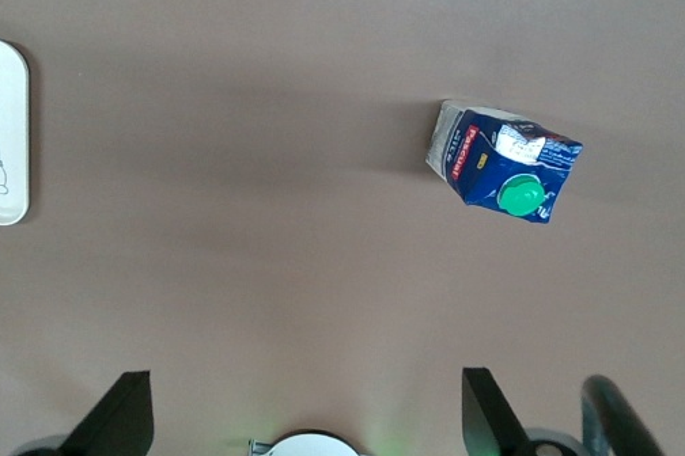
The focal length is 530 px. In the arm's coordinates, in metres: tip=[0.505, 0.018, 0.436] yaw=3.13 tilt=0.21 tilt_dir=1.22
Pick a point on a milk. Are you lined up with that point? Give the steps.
Milk: at (504, 163)
Going straight down, the gripper lands at: (355, 119)
Error right in the picture ≈ 0.115 m
Error up in the picture ≈ 0.005 m (as if seen from straight overhead; perspective puts the point's pixel below the landing spot)
Picture right, in the arm's axes = (cos(yaw), sin(yaw)) = (cos(3.13), sin(3.13)) = (-1.000, 0.012)
Picture up, in the arm's axes = (-sin(yaw), cos(yaw)) = (-0.012, -1.000)
Move = error right × picture right + error up × picture up = 0.115 × (-1.000, 0.012) + 0.005 × (-0.012, -1.000) = (-0.115, -0.004) m
New position = tip + move = (0.505, 0.018) + (-0.115, -0.004) = (0.390, 0.014) m
Length of the move = √((-0.115)² + (-0.004)²) = 0.115 m
Lined up (within 0.02 m)? 0.115 ≥ 0.02, so no
